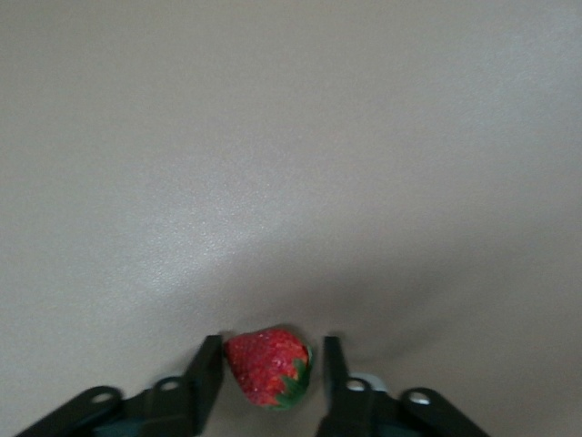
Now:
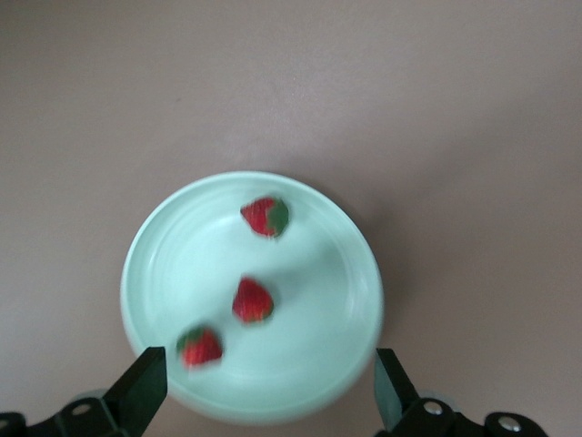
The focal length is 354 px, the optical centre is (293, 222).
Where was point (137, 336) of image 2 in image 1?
out of view
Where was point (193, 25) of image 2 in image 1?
out of view
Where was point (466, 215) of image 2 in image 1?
out of view
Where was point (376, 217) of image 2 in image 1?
out of view
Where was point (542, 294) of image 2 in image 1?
out of view
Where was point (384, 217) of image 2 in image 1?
out of view
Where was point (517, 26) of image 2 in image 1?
[69, 241]
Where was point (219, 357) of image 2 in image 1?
out of view
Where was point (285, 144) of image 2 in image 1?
out of view
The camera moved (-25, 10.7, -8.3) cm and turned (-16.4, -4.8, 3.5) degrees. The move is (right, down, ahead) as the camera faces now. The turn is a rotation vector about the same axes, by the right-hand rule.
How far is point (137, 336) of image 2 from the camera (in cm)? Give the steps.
Match in image 1: out of view, so can't triangulate
Estimated depth ≈ 27.7 cm
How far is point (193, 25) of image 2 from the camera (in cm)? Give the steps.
Match in image 1: out of view, so can't triangulate
Estimated depth ≈ 25.7 cm
